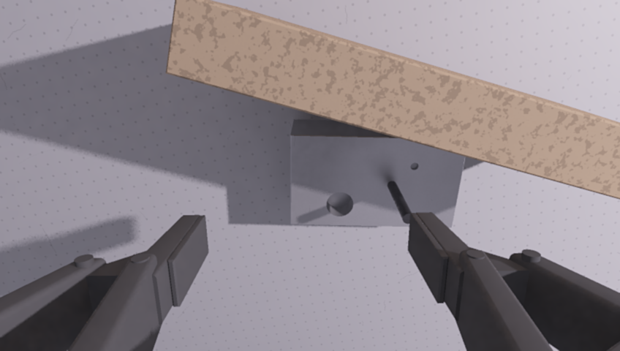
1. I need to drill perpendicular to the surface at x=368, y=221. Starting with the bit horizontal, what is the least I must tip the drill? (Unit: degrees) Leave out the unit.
90
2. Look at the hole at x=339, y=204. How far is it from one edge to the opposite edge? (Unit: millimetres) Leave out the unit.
17
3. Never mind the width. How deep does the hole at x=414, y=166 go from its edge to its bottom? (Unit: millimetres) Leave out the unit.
3
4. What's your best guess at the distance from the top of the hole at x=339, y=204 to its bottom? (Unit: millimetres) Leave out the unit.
13
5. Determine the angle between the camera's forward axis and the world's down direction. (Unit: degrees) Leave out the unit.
22
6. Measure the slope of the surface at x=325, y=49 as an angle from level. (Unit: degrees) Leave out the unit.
0
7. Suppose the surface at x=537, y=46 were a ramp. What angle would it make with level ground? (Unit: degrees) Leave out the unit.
0
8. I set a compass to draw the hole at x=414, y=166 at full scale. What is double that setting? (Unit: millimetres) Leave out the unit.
5
